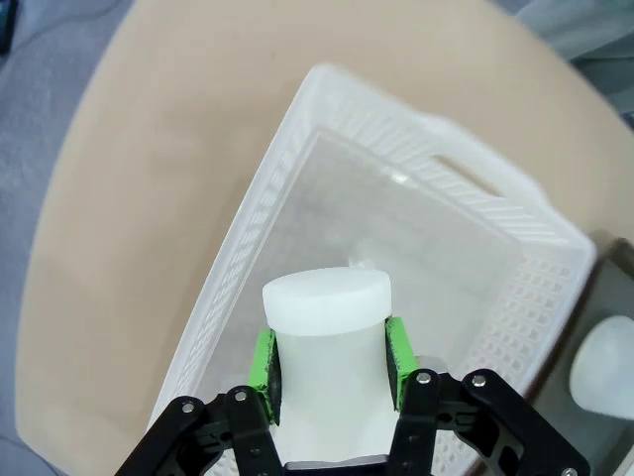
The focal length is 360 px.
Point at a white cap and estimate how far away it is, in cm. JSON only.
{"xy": [329, 301], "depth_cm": 11.7}
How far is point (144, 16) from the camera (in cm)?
21.0
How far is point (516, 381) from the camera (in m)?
0.203
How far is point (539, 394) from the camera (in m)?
0.281
